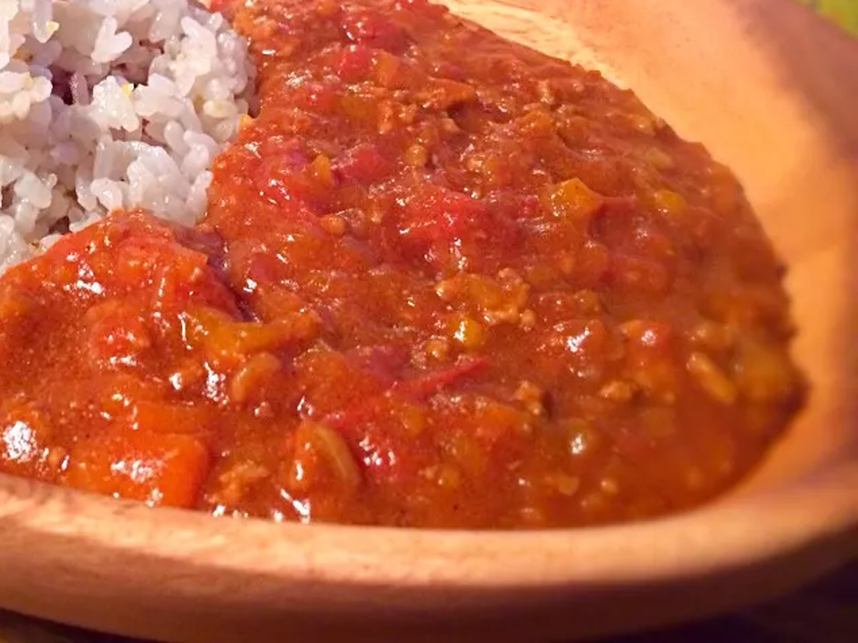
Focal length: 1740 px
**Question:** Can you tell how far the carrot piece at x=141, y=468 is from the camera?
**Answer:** That's 0.236 m.

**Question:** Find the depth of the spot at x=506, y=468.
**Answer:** The camera is 0.241 m from the spot at x=506, y=468.

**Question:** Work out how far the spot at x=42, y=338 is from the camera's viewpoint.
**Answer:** Maybe 0.256 m.

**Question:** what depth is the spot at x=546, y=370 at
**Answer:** The camera is 0.258 m from the spot at x=546, y=370.

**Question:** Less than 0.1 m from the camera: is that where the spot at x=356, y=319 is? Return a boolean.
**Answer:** false

